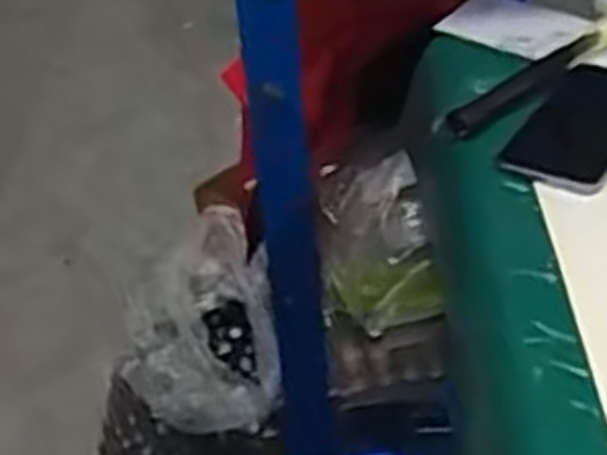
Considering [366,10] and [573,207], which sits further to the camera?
[366,10]

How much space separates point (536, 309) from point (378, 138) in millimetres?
434

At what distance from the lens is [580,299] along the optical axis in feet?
2.012

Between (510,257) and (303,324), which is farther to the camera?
(303,324)

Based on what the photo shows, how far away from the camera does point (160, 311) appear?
1.446 m

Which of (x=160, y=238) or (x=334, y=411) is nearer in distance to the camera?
(x=334, y=411)

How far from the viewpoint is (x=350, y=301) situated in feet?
3.393

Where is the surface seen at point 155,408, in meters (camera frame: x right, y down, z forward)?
(-0.184, 0.225, 1.351)

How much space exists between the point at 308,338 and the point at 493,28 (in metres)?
0.448

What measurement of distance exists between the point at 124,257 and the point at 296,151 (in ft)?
3.331

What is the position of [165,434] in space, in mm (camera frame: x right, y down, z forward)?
(-173, 261, 1367)

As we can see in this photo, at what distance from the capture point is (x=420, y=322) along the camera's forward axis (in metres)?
1.095

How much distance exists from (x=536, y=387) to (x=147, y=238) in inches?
57.20

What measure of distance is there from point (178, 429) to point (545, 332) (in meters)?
0.828

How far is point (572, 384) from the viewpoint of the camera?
0.561m

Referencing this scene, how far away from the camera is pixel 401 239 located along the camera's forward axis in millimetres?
1019

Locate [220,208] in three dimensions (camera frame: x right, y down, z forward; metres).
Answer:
(-0.117, -0.027, 1.509)

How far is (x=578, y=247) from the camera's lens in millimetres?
654

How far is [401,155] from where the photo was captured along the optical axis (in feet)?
3.385

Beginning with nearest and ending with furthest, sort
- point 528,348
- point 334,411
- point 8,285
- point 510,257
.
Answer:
point 528,348 < point 510,257 < point 334,411 < point 8,285

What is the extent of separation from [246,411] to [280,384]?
64 millimetres

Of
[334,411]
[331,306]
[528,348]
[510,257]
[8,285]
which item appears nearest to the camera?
[528,348]

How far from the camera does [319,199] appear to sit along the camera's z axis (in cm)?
105.0
